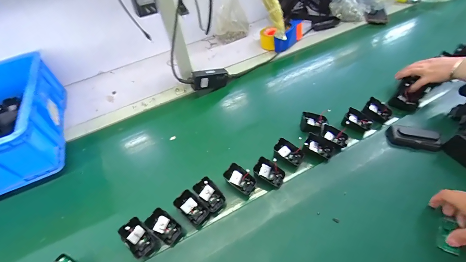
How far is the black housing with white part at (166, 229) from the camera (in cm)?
44.8
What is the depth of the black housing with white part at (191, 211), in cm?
46.7
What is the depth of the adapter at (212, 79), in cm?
69.1
